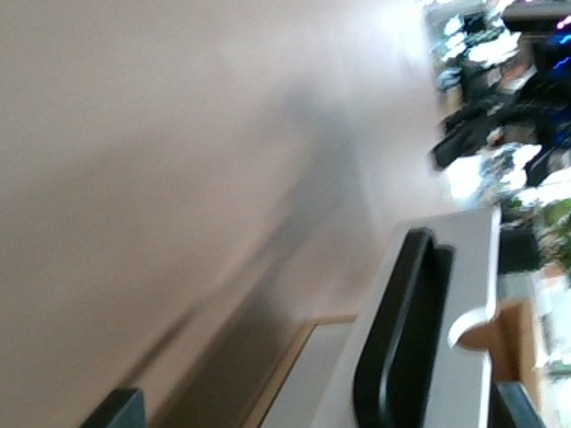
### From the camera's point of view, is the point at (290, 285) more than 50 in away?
no

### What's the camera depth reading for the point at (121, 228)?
roughly 14.0 in

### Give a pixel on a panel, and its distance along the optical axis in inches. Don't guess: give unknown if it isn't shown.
(452, 412), 9.8 in

